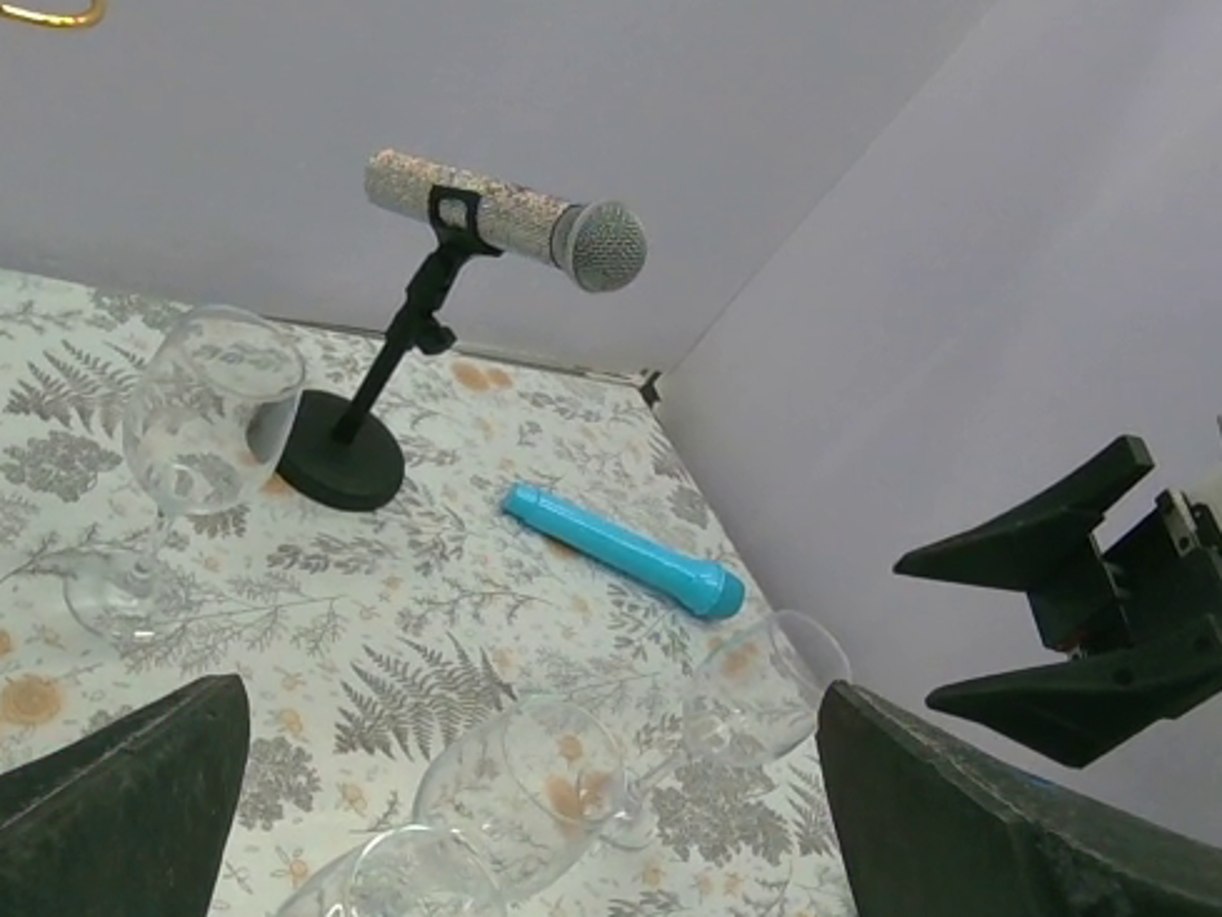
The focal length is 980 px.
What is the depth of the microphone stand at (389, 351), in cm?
69.2
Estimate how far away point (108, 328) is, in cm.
70.9
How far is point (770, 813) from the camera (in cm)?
78.4
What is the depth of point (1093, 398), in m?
0.790
